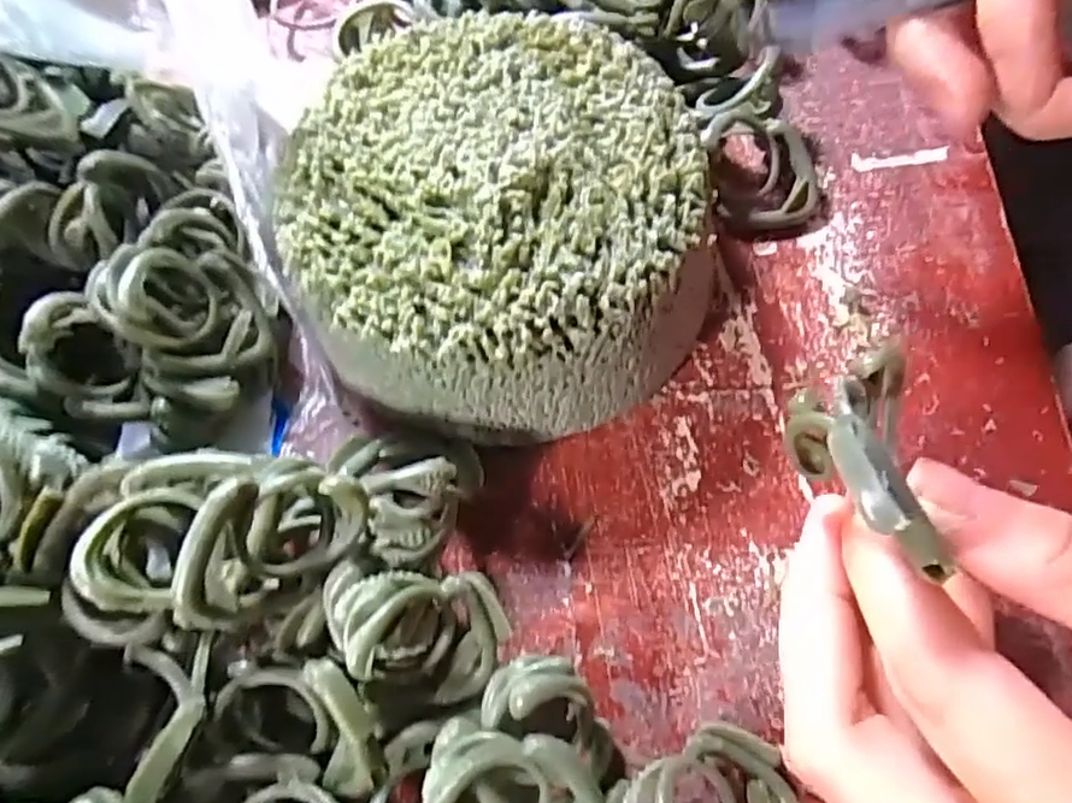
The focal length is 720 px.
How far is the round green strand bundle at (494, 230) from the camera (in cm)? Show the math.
Edge pixels: (272, 227), (714, 227)
True size ≈ 11.2 cm
Size in the image = 714 - 272 = 442 px
Distance from the camera = focal length × true size / size in the image = 720 × 11.2 / 442 = 18.2 cm
